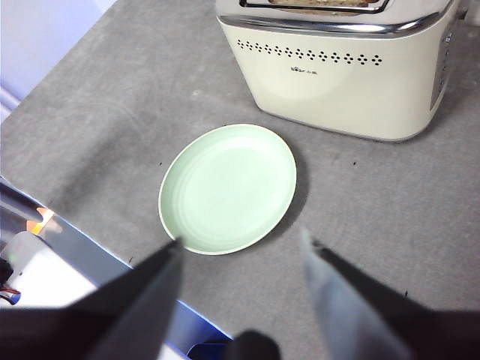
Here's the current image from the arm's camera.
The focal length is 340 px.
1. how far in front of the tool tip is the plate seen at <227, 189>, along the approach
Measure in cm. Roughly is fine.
32
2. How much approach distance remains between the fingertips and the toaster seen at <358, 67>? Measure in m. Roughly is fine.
0.23
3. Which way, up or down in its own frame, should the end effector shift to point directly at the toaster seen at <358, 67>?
up
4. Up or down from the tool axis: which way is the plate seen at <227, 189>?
down
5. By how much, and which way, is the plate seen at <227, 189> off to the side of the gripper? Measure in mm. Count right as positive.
-25
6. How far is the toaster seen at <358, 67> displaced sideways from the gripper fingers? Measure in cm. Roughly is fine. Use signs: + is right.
11
